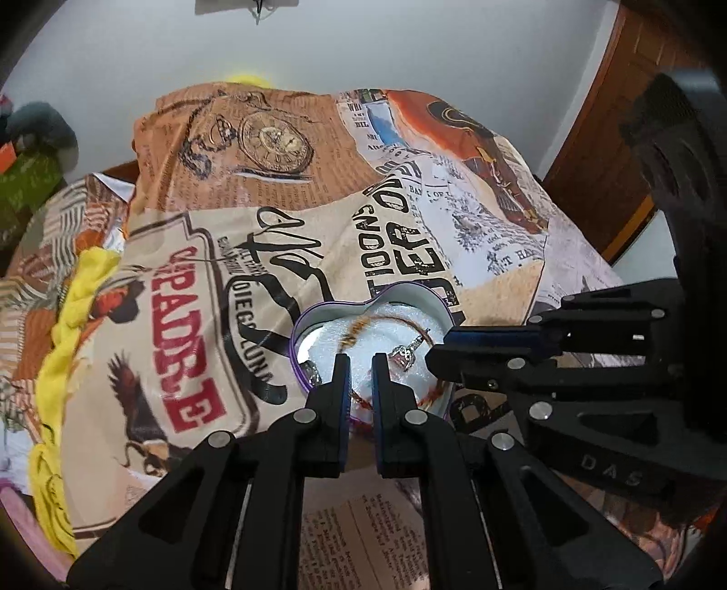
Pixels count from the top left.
Operator: Where along the depth axis is the printed newspaper-pattern cloth at (204, 272), counting from the camera? I need it in m.
Robot: 0.187 m
Operator: From the camera's point of view, how much farther is the heart-shaped tin at (309, 317) than the spot at (542, 332)? I need it in m.
Robot: 0.048 m
Operator: how far the printed newspaper-pattern cloth at (204, 272) from the heart-shaped tin at (309, 317)
I need it in m.
Robot: 0.099 m
